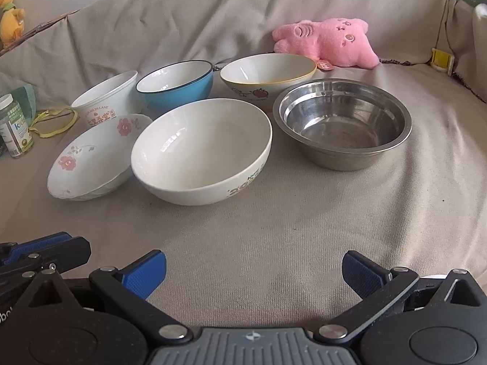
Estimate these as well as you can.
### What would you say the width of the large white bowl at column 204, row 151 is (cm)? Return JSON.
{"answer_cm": 15.3}

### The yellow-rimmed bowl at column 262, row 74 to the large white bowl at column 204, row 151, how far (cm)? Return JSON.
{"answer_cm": 20.9}

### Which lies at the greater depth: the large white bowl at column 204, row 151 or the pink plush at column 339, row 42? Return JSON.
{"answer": "pink plush"}

